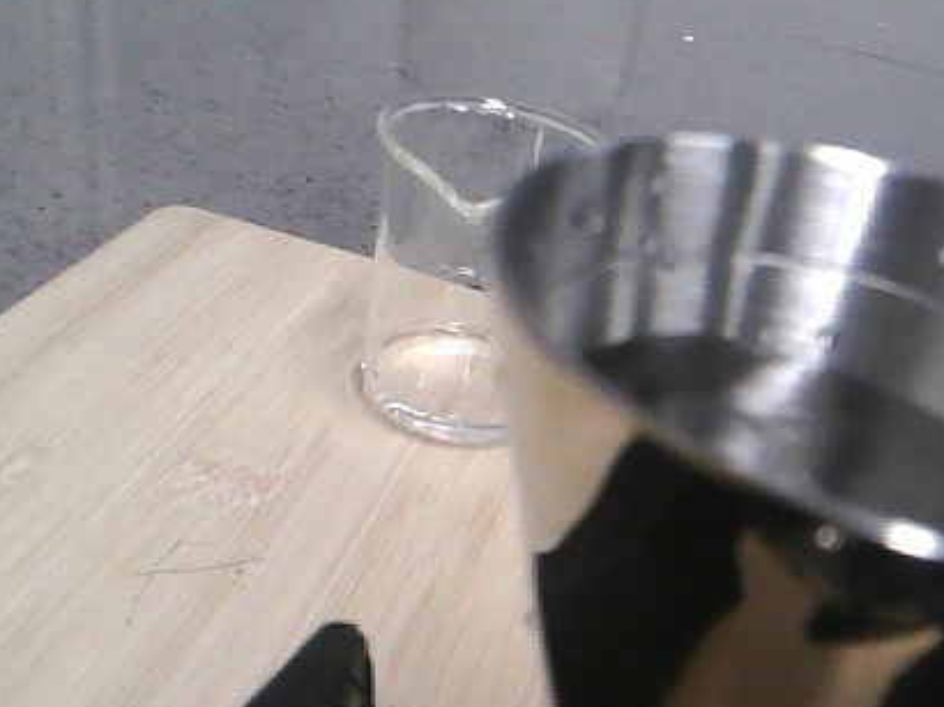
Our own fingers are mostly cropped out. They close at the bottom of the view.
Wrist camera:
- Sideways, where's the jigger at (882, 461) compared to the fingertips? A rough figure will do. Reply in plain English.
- The arm's lateral step to align the jaws with the jigger at (882, 461) is 2 cm right.
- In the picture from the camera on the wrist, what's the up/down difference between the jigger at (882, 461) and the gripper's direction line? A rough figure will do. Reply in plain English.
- For the arm to point straight at the jigger at (882, 461), its up/down shift in the gripper's own frame is 4 cm up.
